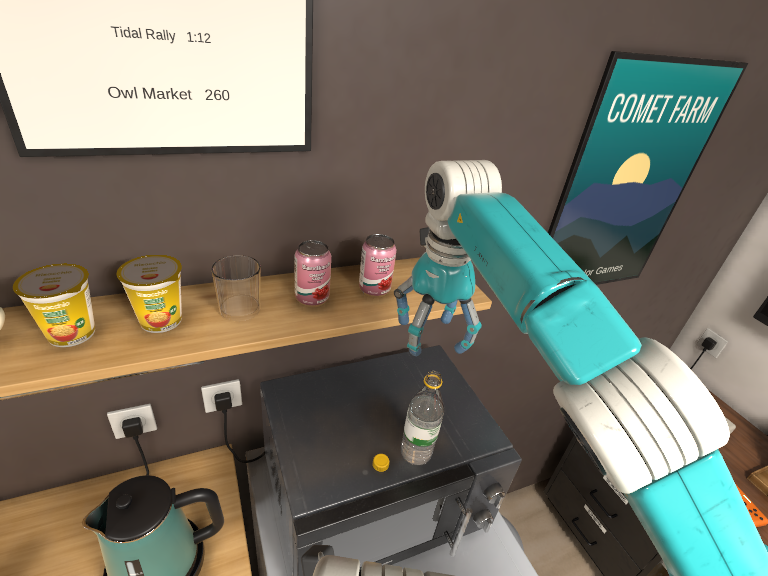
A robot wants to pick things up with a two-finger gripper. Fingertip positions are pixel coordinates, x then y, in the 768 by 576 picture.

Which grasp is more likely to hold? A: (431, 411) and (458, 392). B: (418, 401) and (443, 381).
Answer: B

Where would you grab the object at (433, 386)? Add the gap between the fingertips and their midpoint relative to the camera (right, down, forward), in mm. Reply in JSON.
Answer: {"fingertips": [[410, 382], [450, 400]], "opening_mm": 75, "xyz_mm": [81, 179, 774]}

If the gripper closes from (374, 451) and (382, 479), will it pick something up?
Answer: Yes

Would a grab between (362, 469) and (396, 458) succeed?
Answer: No

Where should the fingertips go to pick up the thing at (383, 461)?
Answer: [[377, 452], [384, 476]]

